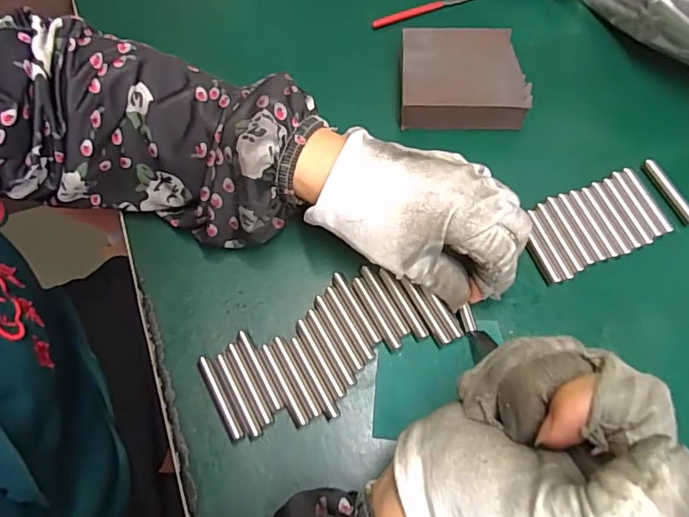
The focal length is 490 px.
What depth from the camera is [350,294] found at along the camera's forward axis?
0.927 feet

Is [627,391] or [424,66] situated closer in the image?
[627,391]

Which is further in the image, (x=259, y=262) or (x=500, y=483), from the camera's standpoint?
(x=259, y=262)

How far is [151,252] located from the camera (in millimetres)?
304

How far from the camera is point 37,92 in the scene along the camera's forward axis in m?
0.26

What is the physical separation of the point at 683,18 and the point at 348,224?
0.26 metres

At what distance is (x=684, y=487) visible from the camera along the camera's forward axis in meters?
0.12

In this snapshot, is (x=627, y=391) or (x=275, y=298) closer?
(x=627, y=391)

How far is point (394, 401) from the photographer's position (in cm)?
26.4

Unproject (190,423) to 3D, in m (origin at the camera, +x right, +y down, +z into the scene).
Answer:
(-0.081, 0.087, 0.260)

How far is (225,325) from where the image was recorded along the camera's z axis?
283 mm

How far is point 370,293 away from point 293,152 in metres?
0.09

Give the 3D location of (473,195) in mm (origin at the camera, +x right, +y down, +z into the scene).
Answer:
(65, -32, 248)

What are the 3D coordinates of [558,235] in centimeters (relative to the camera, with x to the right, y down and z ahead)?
(12.8, -1.4, 29.6)

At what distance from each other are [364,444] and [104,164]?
21.3cm

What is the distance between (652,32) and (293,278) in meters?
0.30

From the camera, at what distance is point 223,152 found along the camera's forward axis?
24.8 cm

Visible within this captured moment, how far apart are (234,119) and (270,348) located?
0.12m

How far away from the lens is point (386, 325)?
0.27 meters

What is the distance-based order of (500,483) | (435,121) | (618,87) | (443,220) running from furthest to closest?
(618,87) > (435,121) > (443,220) > (500,483)

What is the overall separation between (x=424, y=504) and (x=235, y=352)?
138 millimetres

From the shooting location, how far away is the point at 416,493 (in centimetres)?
17.4

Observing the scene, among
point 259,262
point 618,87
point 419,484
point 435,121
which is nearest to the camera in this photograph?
point 419,484
